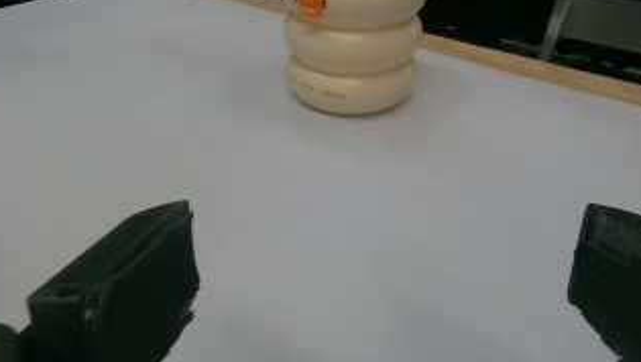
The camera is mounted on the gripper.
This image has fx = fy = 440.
* **pixel [271, 110] depth from viewpoint:** 341 mm
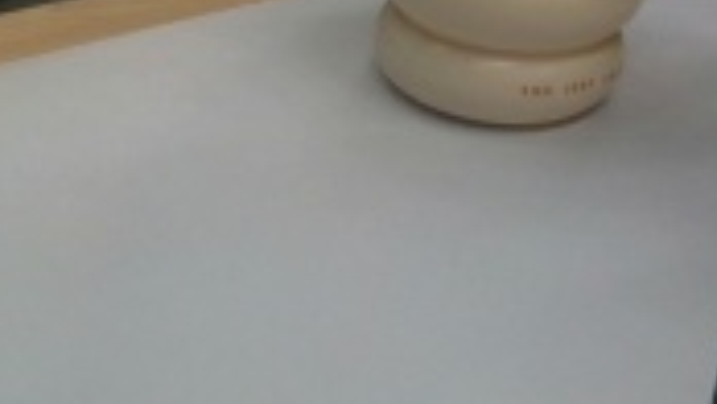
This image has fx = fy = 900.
* **pixel [574, 311] depth from viewpoint:** 295 mm
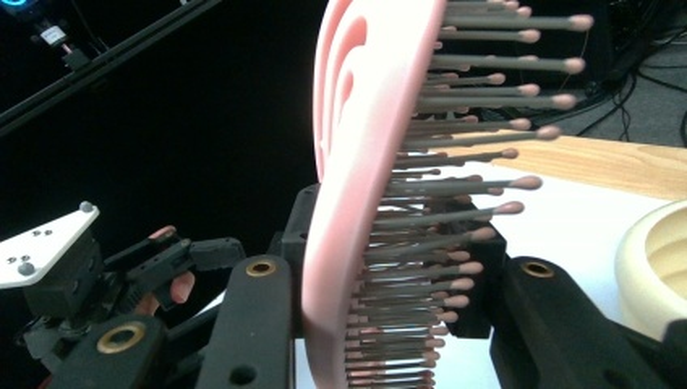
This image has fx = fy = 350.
* **pixel [611, 294] depth from viewpoint:** 269 mm
